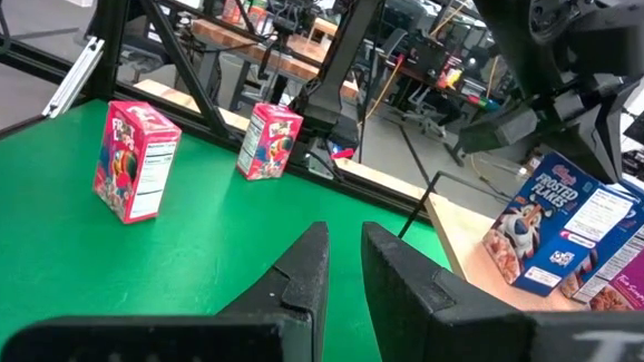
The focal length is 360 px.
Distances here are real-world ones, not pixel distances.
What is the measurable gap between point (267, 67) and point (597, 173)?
1.472m

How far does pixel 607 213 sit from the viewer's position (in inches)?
12.27

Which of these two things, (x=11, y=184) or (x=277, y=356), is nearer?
(x=277, y=356)

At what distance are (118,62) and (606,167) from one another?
0.705 m

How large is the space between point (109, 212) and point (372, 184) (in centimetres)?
48.9

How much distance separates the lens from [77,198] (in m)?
0.416

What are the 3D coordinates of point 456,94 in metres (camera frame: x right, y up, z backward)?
(1.400, 0.907, -3.778)

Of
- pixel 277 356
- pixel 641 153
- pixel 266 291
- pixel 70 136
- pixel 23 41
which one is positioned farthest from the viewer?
pixel 641 153

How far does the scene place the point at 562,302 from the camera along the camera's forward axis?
1.163ft

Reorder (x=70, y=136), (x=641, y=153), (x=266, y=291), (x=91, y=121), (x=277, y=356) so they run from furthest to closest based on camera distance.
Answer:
(x=641, y=153) > (x=91, y=121) > (x=70, y=136) > (x=266, y=291) > (x=277, y=356)

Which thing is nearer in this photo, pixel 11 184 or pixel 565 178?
pixel 565 178

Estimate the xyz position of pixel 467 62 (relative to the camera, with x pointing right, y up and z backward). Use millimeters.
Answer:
(1479, 1202, -3678)

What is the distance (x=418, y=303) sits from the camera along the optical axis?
0.063 metres

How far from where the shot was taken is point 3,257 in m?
0.320

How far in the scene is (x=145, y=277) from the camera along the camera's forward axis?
364 mm

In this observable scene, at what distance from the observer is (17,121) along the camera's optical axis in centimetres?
49.2

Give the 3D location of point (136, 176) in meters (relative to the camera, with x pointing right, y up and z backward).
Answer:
(-0.199, 0.005, -0.383)

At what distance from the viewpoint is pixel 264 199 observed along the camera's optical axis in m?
0.577

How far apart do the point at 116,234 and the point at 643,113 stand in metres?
4.694

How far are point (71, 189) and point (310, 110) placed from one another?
368mm

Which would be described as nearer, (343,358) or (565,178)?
(565,178)

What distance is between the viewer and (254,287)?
67mm

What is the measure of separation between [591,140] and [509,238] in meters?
0.131
